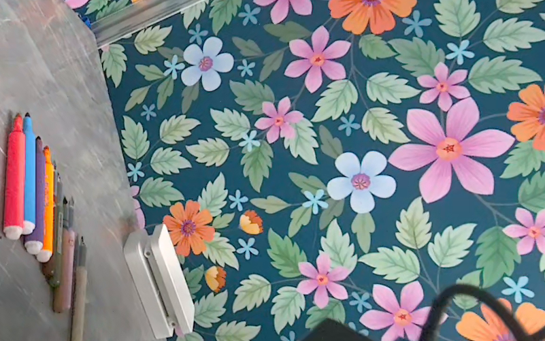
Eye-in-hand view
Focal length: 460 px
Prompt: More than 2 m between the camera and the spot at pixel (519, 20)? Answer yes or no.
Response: No

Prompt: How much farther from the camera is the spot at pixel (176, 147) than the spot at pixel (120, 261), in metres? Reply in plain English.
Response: The difference in camera distance, the spot at pixel (176, 147) minus the spot at pixel (120, 261), is 0.225 m.

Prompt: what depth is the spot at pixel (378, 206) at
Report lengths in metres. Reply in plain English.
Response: The camera sees the spot at pixel (378, 206) at a depth of 0.779 m.

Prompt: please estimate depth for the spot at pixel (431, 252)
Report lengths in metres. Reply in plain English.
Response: The distance from the camera to the spot at pixel (431, 252) is 0.769 m.

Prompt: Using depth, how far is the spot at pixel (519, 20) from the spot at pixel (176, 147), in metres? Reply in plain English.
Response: The estimated distance from the spot at pixel (176, 147) to the spot at pixel (519, 20) is 0.500 m.

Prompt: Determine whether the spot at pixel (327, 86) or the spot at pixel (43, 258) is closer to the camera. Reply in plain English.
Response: Of the spot at pixel (43, 258) and the spot at pixel (327, 86), the one nearer the lens is the spot at pixel (43, 258).

